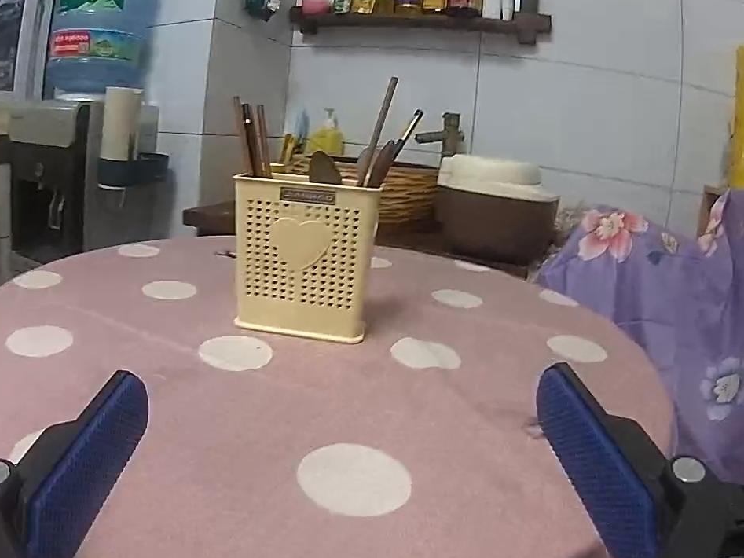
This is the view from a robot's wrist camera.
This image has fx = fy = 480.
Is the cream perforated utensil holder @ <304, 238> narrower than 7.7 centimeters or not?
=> no
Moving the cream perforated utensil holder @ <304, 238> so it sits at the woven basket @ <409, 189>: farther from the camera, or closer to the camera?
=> farther
